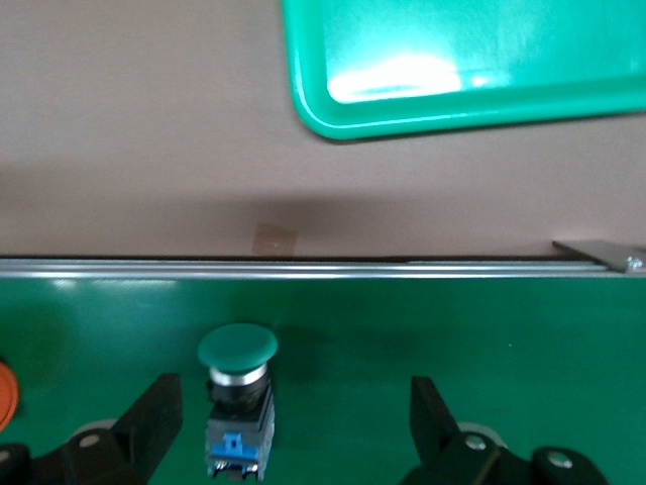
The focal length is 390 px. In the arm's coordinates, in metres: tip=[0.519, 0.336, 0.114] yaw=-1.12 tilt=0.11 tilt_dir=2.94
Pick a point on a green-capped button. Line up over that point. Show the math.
Green-capped button: pixel (240, 399)
Spot straight below the gripper: (311, 333)
Gap right in the image ≈ -0.034 m
Gap up in the image ≈ -0.027 m
Image right, in the arm's axes = (cos(yaw), sin(yaw)) = (cos(-1.12), sin(-1.12)) = (0.436, -0.900)
Image up, in the arm's axes = (-sin(yaw), cos(yaw)) = (0.900, 0.436)
Move = gap right × image right + gap up × image up = -0.034 × (0.436, -0.900) + (-0.027) × (0.900, 0.436) = (-0.039, 0.019) m
New position = tip + move = (0.519, 0.336) + (-0.039, 0.019) = (0.480, 0.355) m
Distance to move = √((-0.039)² + 0.019²) = 0.043 m
Lined up before the move (within 0.02 m)? 0.043 ≥ 0.02, so no
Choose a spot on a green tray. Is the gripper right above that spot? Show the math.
Green tray: pixel (475, 100)
Spot straight below the gripper: (311, 333)
Gap right in the image ≈ 0.098 m
Gap up in the image ≈ 0.128 m
Image right, in the arm's axes = (cos(yaw), sin(yaw)) = (cos(-1.12), sin(-1.12)) = (0.436, -0.900)
Image up, in the arm's axes = (-sin(yaw), cos(yaw)) = (0.900, 0.436)
Move = gap right × image right + gap up × image up = 0.098 × (0.436, -0.900) + 0.128 × (0.900, 0.436) = (0.158, -0.032) m
New position = tip + move = (0.519, 0.336) + (0.158, -0.032) = (0.677, 0.304) m
Distance to move = √(0.158² + (-0.032)²) = 0.161 m
Lined up (within 0.02 m)? 0.161 ≥ 0.02, so no
